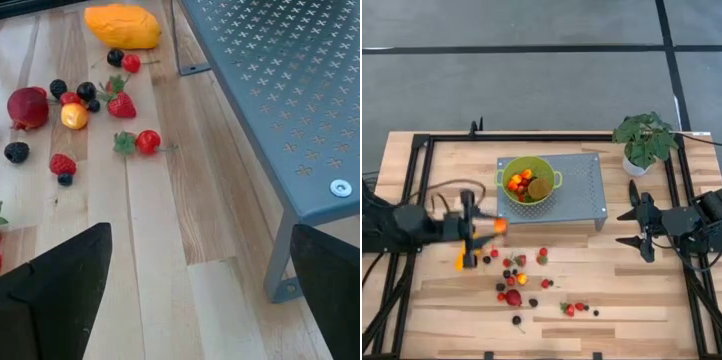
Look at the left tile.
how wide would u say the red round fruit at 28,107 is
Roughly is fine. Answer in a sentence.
I'd say 5cm.
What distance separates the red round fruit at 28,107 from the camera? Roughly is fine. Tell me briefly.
38cm.
